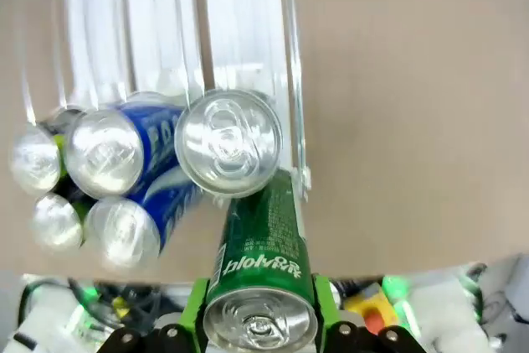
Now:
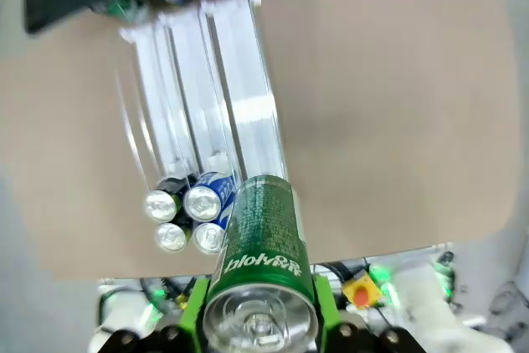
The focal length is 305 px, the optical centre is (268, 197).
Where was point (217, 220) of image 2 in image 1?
[139, 196]
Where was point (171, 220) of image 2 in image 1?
[54, 191]
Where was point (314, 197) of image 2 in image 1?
[335, 169]
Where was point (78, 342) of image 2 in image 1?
hidden
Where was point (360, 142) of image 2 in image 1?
[423, 81]
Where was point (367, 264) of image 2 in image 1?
[379, 276]
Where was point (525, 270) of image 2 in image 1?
[515, 280]
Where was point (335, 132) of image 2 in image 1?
[385, 56]
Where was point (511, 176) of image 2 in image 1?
out of view
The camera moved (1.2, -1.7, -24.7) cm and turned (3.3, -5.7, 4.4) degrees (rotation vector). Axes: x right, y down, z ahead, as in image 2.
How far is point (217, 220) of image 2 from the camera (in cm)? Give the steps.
Same point in image 1: (139, 196)
Lens distortion: too large to triangulate
Estimated depth ≈ 42.2 cm
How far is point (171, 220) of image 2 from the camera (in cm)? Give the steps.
Same point in image 1: (54, 191)
Lens distortion: too large to triangulate
Estimated depth ≈ 44.9 cm
